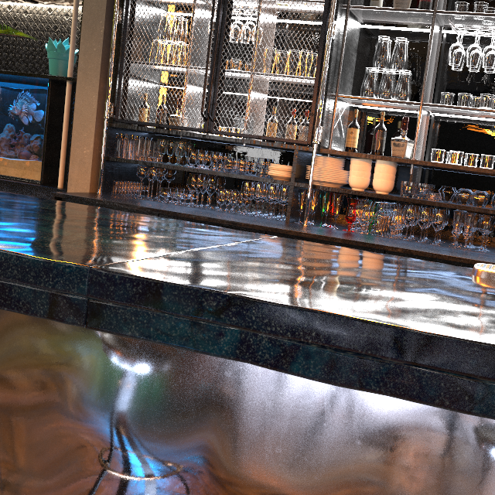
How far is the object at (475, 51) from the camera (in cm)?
444.9
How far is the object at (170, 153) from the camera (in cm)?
496.4
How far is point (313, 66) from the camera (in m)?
4.714
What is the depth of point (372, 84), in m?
4.654
